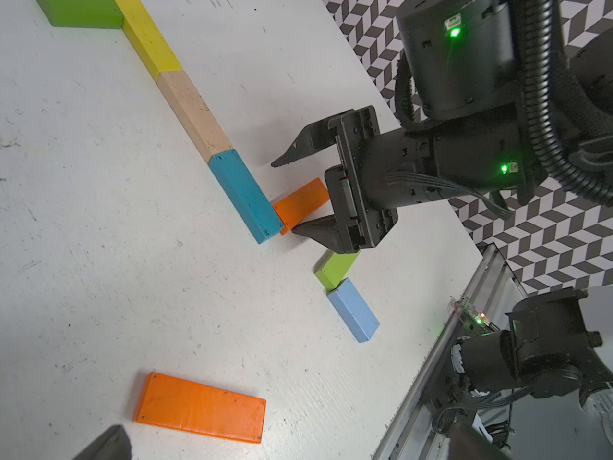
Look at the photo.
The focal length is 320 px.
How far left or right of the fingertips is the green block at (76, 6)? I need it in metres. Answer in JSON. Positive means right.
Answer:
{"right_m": -0.172}
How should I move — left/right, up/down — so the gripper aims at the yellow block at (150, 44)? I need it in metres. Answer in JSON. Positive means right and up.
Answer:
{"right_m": -0.120, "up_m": 0.112}
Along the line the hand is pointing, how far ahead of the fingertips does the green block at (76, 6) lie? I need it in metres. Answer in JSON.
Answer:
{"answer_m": 0.279}
